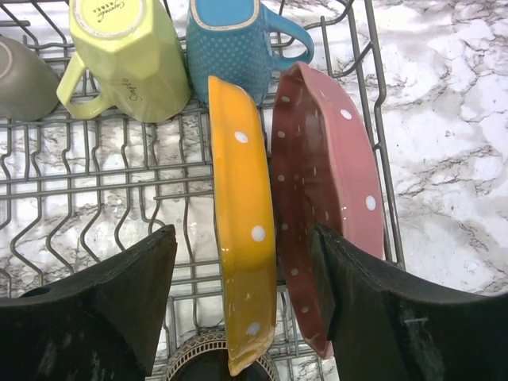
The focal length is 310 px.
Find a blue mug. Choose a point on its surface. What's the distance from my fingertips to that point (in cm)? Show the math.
Where the fingertips would meet: at (244, 233), depth ≈ 14.9 cm
Blue mug: at (228, 31), depth ≈ 22.2 cm
Ahead = object depth - fingertip depth = 22.2 - 14.9 = 7.3 cm
Right of the fingertips ≈ -1.4 cm
Down from the fingertips ≈ -13.5 cm
Straight-line distance = √(ahead² + right² + down²) = √(7.3² + (-1.4)² + (-13.5)²) = 15.4 cm
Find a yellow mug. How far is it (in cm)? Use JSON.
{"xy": [128, 45], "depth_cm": 21.4}
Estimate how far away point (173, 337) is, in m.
0.302
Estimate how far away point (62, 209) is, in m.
0.312
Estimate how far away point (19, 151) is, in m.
0.316
